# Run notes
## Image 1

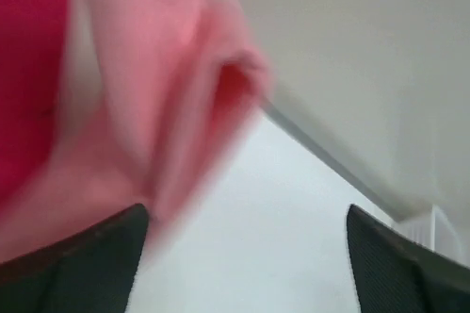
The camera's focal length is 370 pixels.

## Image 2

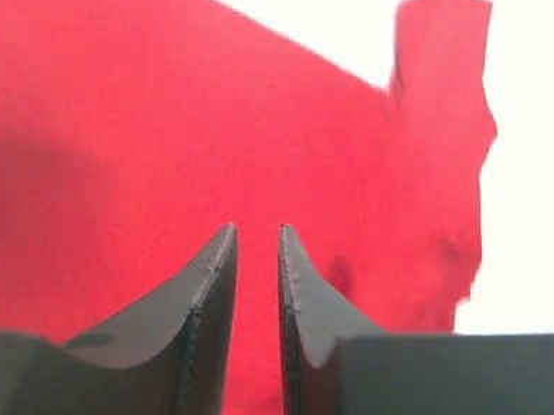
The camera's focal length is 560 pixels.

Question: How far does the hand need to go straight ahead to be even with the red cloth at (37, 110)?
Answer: 10.9cm forward.

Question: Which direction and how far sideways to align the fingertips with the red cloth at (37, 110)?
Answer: Approximately 11.0cm left.

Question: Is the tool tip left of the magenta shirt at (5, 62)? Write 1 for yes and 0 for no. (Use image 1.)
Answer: 0

